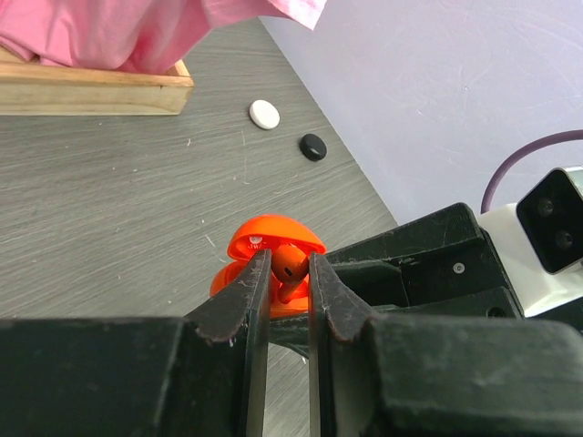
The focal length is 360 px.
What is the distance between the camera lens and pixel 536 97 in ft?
1.687

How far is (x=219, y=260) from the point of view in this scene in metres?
0.396

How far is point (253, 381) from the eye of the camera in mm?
75

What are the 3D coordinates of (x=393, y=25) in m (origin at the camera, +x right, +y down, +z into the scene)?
(0.174, -0.331, 0.601)

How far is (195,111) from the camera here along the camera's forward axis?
1.587 ft

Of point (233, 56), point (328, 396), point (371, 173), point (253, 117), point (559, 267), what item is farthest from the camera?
point (371, 173)

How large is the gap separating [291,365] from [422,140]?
44.9 centimetres

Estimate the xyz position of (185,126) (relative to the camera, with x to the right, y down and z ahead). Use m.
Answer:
(-0.137, -0.121, 0.460)

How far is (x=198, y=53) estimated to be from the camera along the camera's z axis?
54.6cm

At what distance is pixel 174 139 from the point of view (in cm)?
43.8

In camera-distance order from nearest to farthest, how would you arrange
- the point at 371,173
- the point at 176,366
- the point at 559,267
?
the point at 176,366
the point at 559,267
the point at 371,173

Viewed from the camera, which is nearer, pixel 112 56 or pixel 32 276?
pixel 32 276

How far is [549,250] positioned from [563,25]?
0.474m

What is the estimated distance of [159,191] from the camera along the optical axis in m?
0.391

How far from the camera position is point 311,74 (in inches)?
28.16

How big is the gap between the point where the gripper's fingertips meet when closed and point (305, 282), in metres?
0.014

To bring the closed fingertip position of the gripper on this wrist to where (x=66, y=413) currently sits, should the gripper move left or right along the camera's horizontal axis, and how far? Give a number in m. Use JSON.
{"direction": "left", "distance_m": 0.016}

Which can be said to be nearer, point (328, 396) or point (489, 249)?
point (328, 396)

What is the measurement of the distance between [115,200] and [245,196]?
0.161 m

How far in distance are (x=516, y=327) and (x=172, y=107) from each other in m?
0.465

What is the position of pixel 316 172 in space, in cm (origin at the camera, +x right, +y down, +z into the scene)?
(4.1, -7.8, 58.7)

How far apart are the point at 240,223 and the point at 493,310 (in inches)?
12.59

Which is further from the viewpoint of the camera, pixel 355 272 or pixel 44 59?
pixel 44 59

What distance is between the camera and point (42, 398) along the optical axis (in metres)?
0.030

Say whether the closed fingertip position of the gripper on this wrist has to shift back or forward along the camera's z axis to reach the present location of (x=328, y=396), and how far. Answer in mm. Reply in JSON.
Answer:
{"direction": "back", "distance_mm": 87}

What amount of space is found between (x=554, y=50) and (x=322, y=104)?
1.219 feet

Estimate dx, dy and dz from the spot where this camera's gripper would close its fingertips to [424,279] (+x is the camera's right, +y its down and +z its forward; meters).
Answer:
(0.076, 0.016, 0.048)
